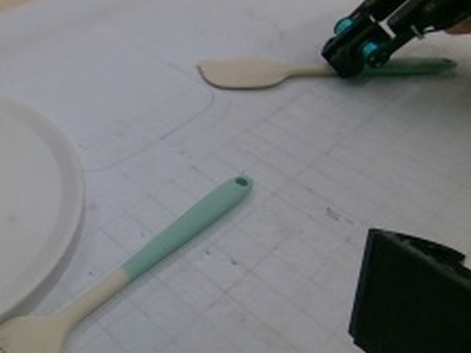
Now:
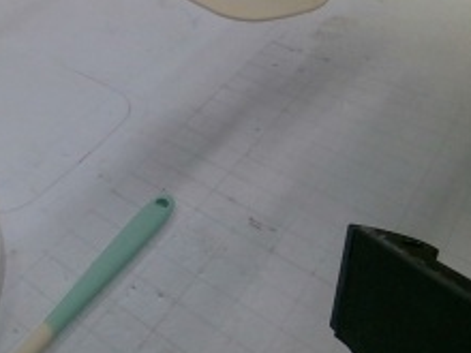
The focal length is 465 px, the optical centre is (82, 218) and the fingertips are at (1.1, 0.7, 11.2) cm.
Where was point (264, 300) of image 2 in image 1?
[337, 282]
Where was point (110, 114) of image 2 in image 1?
[193, 101]
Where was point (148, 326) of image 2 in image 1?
[221, 288]
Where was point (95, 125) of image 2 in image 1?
[179, 109]
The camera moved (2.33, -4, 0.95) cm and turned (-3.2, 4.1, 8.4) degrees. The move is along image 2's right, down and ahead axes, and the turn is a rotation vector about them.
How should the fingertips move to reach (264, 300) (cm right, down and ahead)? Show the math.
Match in image 1: (337, 282)
Lens distortion: small
Without the rotation = (337, 282) rotated by (3.2, -4.1, -8.4) degrees = (299, 220)
Parallax in y = 220 - 300 = -80 px
Pixels from centre = 220 - 218 = 2 px
Depth = (focal length * move down - pixels from centre * move ahead) / parallax = (465 * (-4) - 2 * 0.95) / (-80) = (-1860 - 1.9) / (-80) = -1861.9 / (-80) = 23.3 cm
Right of the camera = (x - centre x) * depth / focal length = (264 - 82) * 23.3 / 465 = 9.1 cm
Down from the camera = (y - centre y) * depth / focal length = (300 - 218) * 23.3 / 465 = 4.1 cm
From the fingertips = (right, down, depth) - fingertips = (9.1, 4.1, 23.3) - (1.1, 0.7, 11.2) = (8.0, 3.4, 12.1) cm
Between the fingers? no
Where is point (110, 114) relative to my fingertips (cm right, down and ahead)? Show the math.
Match in image 1: (193, 101)
Lens distortion: small
Without the rotation = (193, 101) rotated by (3.2, -4.1, -8.4) degrees = (140, 62)
Parallax in y = 62 - 114 = -52 px
Pixels from centre = 62 - 218 = -156 px
Depth = (focal length * move down - pixels from centre * move ahead) / parallax = (465 * (-4) - (-156) * 0.95) / (-52) = (-1860 - (-148.2)) / (-52) = -1711.8 / (-52) = 32.9 cm
Right of the camera = (x - centre x) * depth / focal length = (110 - 82) * 32.9 / 465 = 2.0 cm
Down from the camera = (y - centre y) * depth / focal length = (114 - 218) * 32.9 / 465 = -7.4 cm
From the fingertips = (right, down, depth) - fingertips = (2.0, -7.4, 32.9) - (1.1, 0.7, 11.2) = (0.9, -8.1, 21.7) cm
Between the fingers? no
